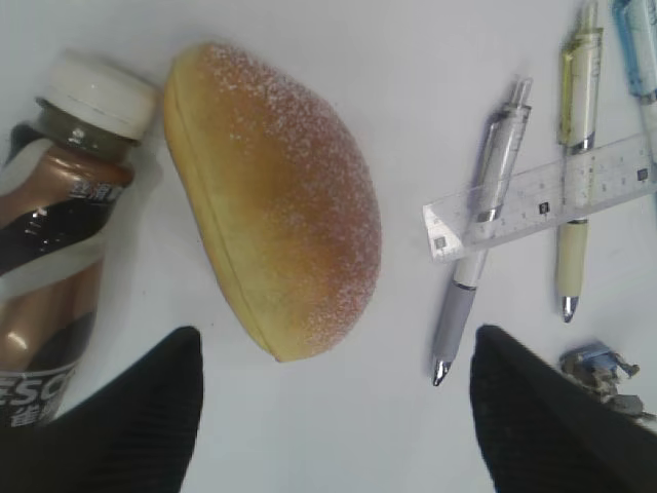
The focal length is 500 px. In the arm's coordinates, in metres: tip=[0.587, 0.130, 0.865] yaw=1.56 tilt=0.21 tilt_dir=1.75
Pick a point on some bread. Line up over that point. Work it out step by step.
Bread: at (272, 168)
Spot straight below the gripper: (308, 286)
Offset right in the image ≈ -0.009 m
Offset up in the image ≈ 0.038 m
Image right, in the arm's axes = (cos(yaw), sin(yaw)) = (cos(1.56), sin(1.56)) = (0.011, 1.000)
Image up, in the arm's axes = (-sin(yaw), cos(yaw)) = (-1.000, 0.011)
Move = offset right × image right + offset up × image up = -0.009 × (0.011, 1.000) + 0.038 × (-1.000, 0.011) = (-0.038, -0.009) m
New position = tip + move = (0.587, 0.130) + (-0.038, -0.009) = (0.549, 0.121) m
Distance to move = √((-0.038)² + (-0.009)²) = 0.039 m
Already lined up (within 0.02 m)? 0.039 ≥ 0.02, so no
